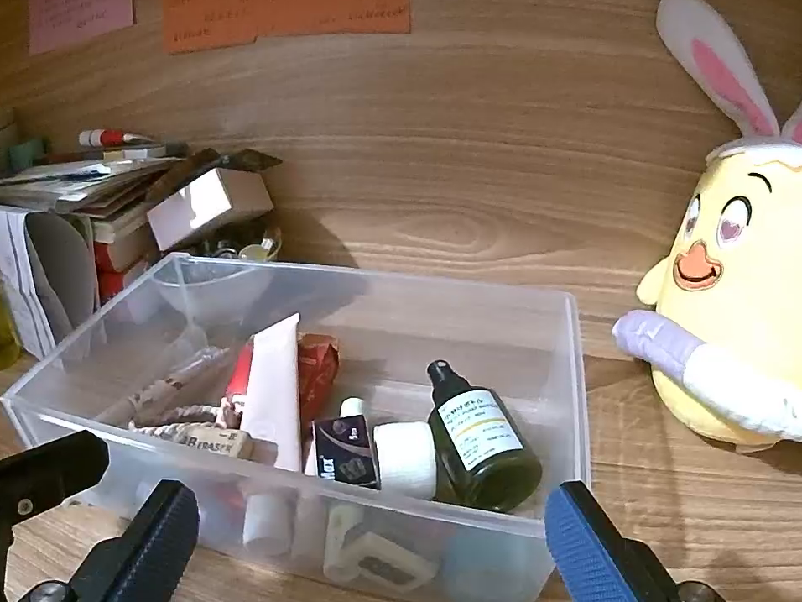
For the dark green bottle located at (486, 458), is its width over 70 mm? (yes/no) No
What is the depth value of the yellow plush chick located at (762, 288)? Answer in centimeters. Its depth is about 19.5 cm.
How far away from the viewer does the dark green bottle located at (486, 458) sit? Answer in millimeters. Approximately 218 mm.
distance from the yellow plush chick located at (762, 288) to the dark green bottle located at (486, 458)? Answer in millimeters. Estimated: 159 mm.
